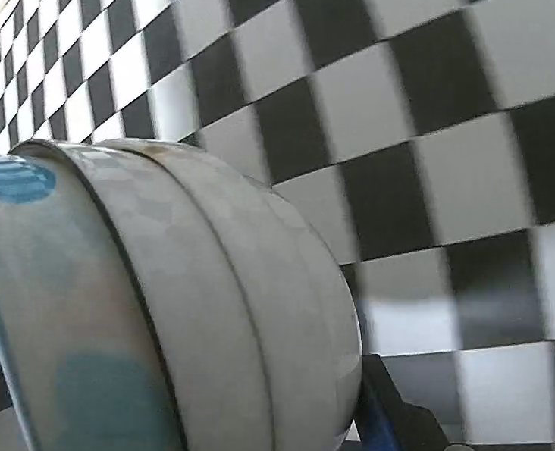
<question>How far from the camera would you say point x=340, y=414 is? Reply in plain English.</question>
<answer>Point x=340, y=414 sits about 101 mm away.</answer>
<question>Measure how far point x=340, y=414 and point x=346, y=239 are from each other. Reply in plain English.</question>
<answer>Looks like 94 mm.</answer>
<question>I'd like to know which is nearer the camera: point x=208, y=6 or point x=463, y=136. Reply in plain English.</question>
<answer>Point x=463, y=136 is in front.</answer>
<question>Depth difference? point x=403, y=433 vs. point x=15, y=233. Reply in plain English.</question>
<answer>Around 22 mm deeper.</answer>
